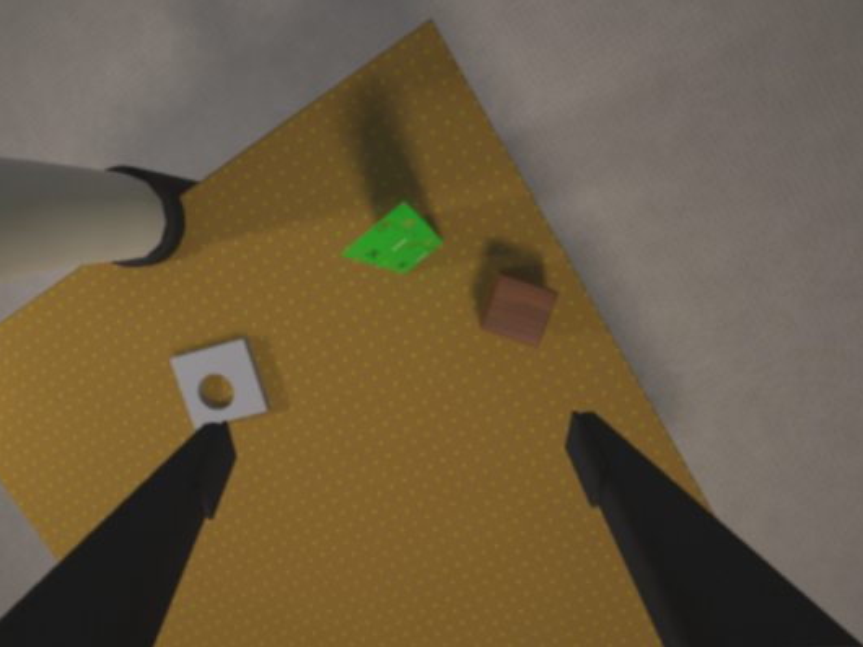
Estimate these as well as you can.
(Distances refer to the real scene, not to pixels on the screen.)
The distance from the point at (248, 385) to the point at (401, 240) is 22.7 centimetres.
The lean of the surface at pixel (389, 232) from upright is 10°.
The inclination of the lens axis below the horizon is 79°.
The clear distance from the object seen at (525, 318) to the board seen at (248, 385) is 21.3 centimetres.
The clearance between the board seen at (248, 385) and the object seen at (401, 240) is 15.5 centimetres.
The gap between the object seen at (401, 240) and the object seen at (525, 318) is 5.2 centimetres.
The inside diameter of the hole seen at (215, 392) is 3.6 centimetres.
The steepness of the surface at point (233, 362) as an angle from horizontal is 0°.
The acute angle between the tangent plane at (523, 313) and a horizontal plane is 0°.
